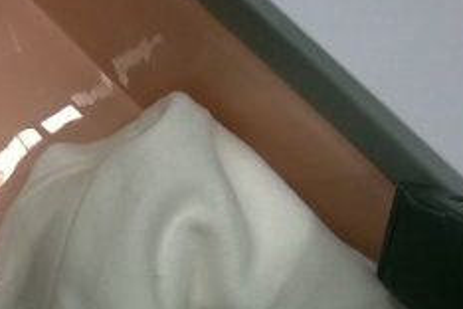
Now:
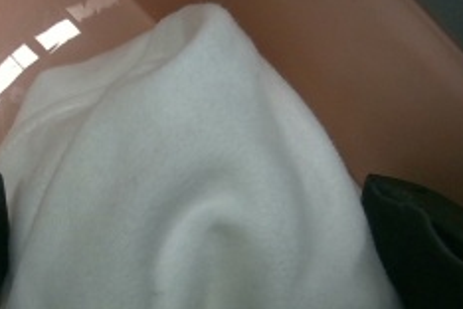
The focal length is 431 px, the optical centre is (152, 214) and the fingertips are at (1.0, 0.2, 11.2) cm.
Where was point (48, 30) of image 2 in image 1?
[55, 115]
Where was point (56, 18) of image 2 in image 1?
[61, 104]
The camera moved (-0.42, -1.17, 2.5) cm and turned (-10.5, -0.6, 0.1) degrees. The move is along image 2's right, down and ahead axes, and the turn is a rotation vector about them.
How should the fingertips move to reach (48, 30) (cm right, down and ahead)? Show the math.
Same point in image 1: (55, 115)
Lens distortion: small
With the camera's turn undone = (55, 115) rotated by (10.5, 0.6, -0.1) degrees = (54, 28)
Disparity in x = 54 − 48 = 6 px, too small to triangulate
Depth ≈ 15.1 cm
Right of the camera = (x − centre x) × depth ÷ focal length = (48 − 152) × 15.1 ÷ 431 = -3.6 cm
Down from the camera = (y − centre y) × depth ÷ focal length = (30 − 214) × 15.1 ÷ 431 = -6.4 cm
Offset = (right, down, depth) − fingertips = (-3.6, -6.4, 15.1) − (1.0, 0.2, 11.2) = (-4.6, -6.6, 3.9) cm
Between the fingers? no
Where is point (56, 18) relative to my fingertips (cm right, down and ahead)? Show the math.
Same point in image 1: (61, 104)
Lens distortion: small
With the camera's turn undone = (61, 104) rotated by (10.5, 0.6, -0.1) degrees = (59, 15)
Disparity in x = 59 − 56 = 3 px, too small to triangulate
Depth ≈ 15.1 cm
Right of the camera = (x − centre x) × depth ÷ focal length = (56 − 152) × 15.1 ÷ 431 = -3.4 cm
Down from the camera = (y − centre y) × depth ÷ focal length = (18 − 214) × 15.1 ÷ 431 = -6.9 cm
Offset = (right, down, depth) − fingertips = (-3.4, -6.9, 15.1) − (1.0, 0.2, 11.2) = (-4.4, -7.1, 3.9) cm
Between the fingers? no
